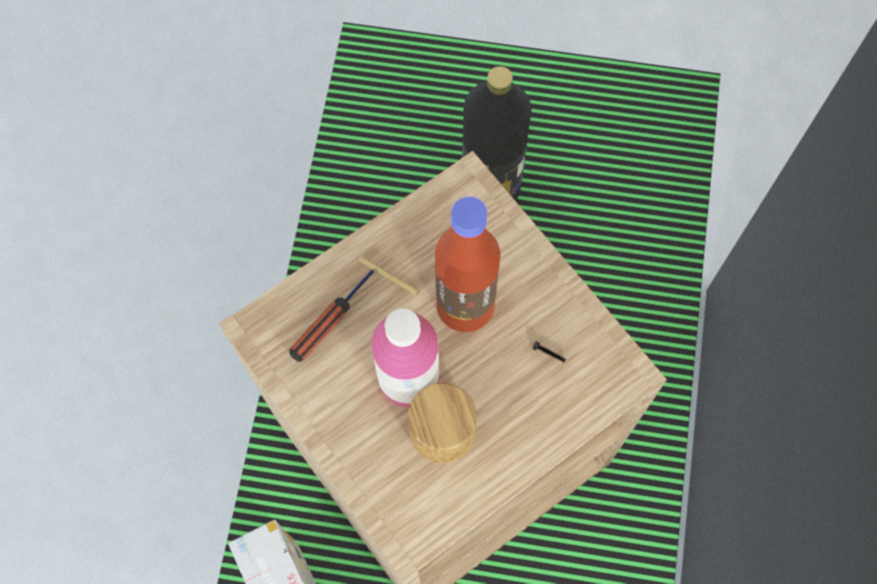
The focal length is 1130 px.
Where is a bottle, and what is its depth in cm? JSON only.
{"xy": [467, 268], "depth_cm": 99.7}
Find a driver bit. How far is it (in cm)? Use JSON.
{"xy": [388, 275], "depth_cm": 116.1}
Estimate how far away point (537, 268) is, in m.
1.168
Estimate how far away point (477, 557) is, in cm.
147.1
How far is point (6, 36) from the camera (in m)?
2.844
